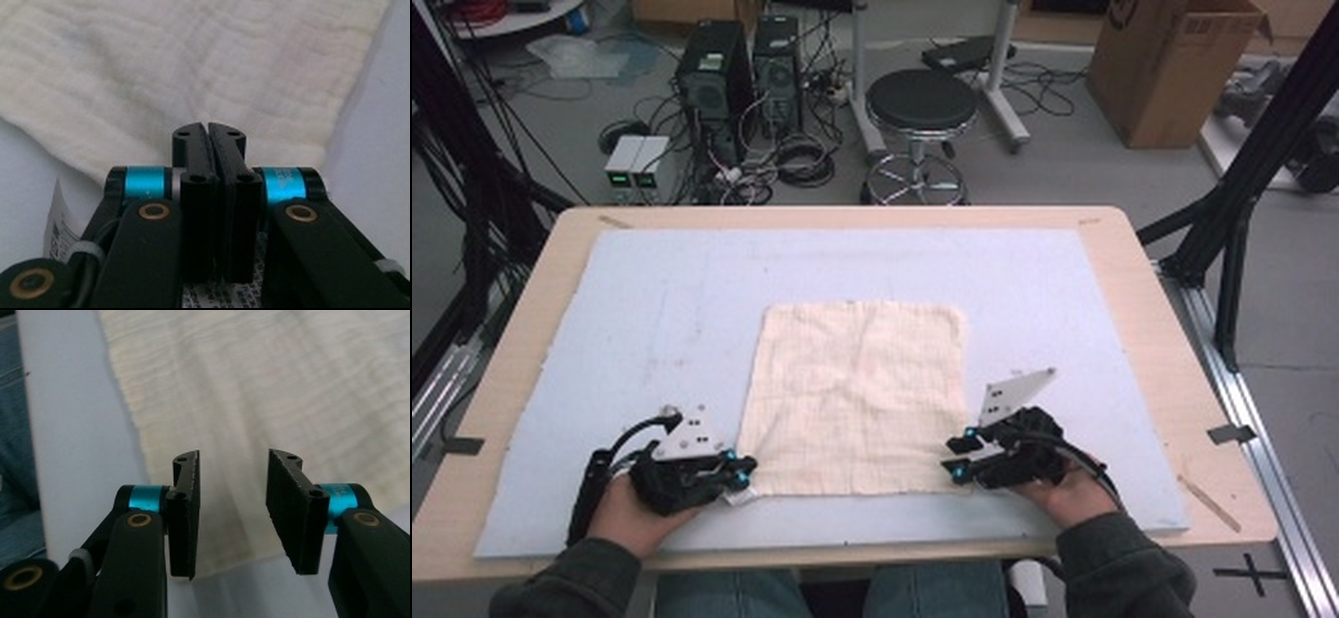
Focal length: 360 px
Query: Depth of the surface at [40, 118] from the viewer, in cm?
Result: Close to 12.3 cm.
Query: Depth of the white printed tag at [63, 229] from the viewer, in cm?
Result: Close to 9.9 cm.
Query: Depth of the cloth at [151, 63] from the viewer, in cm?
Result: Close to 13.8 cm.
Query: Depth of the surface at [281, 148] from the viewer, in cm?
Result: Close to 12.8 cm.
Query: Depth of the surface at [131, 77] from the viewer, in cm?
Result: Close to 13.4 cm.
